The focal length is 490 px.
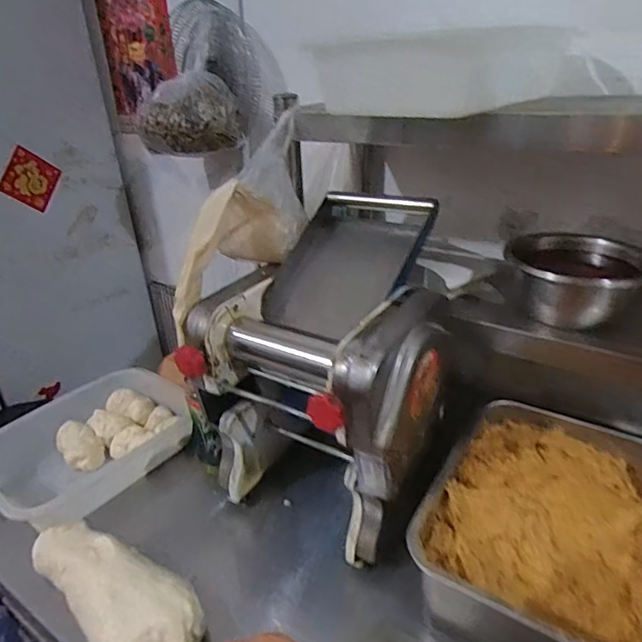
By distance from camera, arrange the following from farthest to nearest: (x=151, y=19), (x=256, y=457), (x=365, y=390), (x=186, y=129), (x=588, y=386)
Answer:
1. (x=151, y=19)
2. (x=186, y=129)
3. (x=588, y=386)
4. (x=256, y=457)
5. (x=365, y=390)

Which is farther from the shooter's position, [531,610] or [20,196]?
[20,196]

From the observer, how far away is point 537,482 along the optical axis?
64.8cm

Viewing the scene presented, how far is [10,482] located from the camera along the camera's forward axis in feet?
2.969

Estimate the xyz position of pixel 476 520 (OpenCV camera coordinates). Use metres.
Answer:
(0.197, 0.252, 0.616)

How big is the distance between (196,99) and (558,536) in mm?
1003

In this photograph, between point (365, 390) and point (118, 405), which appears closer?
point (365, 390)

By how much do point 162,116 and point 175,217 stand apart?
0.479 meters

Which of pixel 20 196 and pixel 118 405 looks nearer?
pixel 118 405

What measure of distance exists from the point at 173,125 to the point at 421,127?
1.740ft

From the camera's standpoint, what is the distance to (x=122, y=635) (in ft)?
1.932

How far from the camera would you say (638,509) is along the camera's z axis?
61.3cm

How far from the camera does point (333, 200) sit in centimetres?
80.5

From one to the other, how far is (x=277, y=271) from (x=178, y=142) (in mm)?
501

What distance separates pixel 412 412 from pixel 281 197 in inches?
14.70

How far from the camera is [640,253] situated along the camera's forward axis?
2.222 ft

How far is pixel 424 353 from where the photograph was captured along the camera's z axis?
58.4 cm

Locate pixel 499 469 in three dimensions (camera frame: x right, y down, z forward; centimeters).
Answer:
(24.3, 20.2, 66.7)

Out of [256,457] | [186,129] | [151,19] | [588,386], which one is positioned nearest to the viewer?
[256,457]

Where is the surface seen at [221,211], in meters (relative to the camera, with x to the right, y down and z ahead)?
(-0.141, -0.155, 0.690)

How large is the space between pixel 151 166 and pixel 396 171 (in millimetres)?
796

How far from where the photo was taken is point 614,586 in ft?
1.787

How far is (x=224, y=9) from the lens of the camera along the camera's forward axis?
1.008 metres
